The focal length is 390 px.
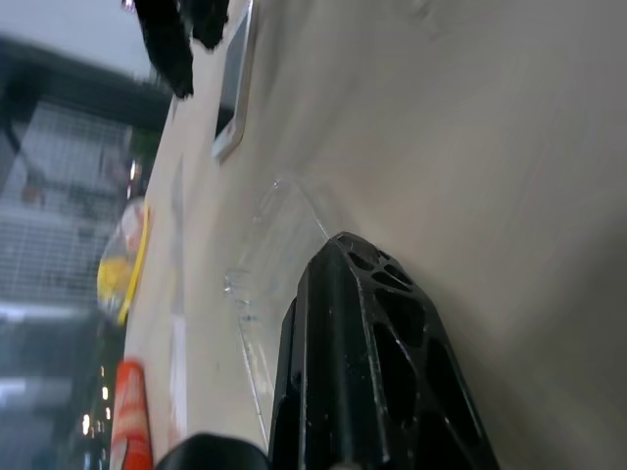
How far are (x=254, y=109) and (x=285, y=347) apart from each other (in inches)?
7.79

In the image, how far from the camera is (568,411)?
65 millimetres

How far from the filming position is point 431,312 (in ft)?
0.232

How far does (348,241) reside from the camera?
8.5cm

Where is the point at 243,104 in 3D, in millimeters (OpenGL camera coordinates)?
(-46, 87, -254)

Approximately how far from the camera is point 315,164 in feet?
0.477

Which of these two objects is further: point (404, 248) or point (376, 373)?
point (404, 248)

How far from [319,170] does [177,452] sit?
10.5 centimetres

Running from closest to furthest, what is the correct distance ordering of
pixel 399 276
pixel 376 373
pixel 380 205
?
pixel 376 373, pixel 399 276, pixel 380 205

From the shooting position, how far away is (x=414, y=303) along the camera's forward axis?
71mm

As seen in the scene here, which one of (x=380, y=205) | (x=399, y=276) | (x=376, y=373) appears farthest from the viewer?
(x=380, y=205)

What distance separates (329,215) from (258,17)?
0.199 metres

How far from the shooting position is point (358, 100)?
0.436 ft

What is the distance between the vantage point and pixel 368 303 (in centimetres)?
6.4

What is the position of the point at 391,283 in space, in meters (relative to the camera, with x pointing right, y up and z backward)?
(0.015, -0.009, -0.075)

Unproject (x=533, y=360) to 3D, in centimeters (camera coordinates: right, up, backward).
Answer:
(4.0, -2.3, -7.0)

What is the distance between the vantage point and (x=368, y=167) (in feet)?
0.395

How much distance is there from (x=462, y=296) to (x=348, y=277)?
27 millimetres

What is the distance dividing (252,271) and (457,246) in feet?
0.354

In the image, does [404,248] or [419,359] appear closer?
[419,359]

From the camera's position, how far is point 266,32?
0.242 metres

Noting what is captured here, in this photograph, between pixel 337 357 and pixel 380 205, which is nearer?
pixel 337 357
